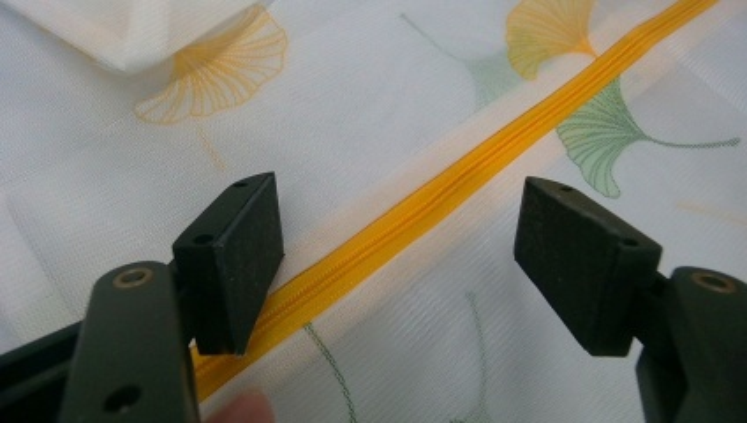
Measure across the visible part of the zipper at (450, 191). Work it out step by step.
Real size: about 1.2 cm
Edges: (438, 174), (460, 203)
Size in pixels = sqrt((460 - 438)^2 + (203 - 174)^2) = 36 px
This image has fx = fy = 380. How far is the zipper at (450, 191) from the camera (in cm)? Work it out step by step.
Depth = focal length * real size / size in pixels = 380 * 1.2 / 36 = 12.7 cm
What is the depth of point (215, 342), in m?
0.073
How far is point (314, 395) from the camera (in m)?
0.100
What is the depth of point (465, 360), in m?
0.107
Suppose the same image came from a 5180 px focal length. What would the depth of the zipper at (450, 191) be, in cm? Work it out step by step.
Depth = focal length * real size / size in pixels = 5180 * 1.2 / 36 = 172.7 cm
